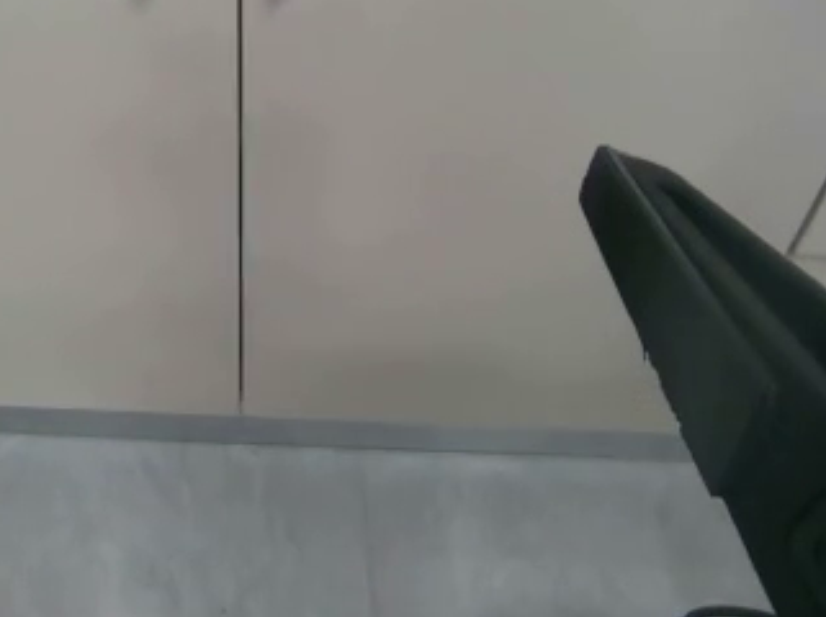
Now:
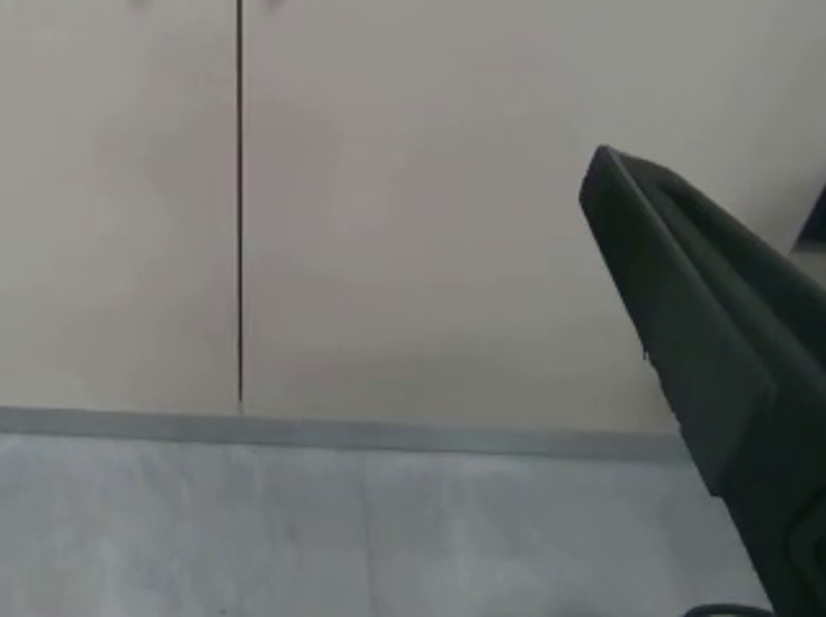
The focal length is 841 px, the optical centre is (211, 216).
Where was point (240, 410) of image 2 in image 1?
[241, 410]
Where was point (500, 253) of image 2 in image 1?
[500, 254]
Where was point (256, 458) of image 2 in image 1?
[256, 459]
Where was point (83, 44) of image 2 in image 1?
[84, 46]
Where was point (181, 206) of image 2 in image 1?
[182, 208]
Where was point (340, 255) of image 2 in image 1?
[341, 256]
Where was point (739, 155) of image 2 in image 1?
[738, 157]
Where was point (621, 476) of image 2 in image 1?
[621, 477]
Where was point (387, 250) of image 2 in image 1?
[387, 251]
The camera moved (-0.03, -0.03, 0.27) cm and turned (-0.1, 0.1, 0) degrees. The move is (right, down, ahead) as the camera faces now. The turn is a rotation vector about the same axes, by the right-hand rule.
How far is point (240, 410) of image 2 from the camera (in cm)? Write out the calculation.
Same point in image 1: (241, 410)
Lens distortion: small
Corrected for the turn = (241, 410) rotated by (0.1, -0.1, 0) degrees = (240, 408)
Disparity in y = 408 - 410 = -2 px, too small to triangulate
Depth by eye ≈ 74.6 cm
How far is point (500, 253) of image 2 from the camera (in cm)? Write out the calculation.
Same point in image 1: (500, 254)
Lens distortion: small
Corrected for the turn = (500, 254) rotated by (0.1, -0.1, 0) degrees = (498, 253)
Disparity in x = 498 - 500 = -2 px, too small to triangulate
Depth by eye ≈ 61.4 cm
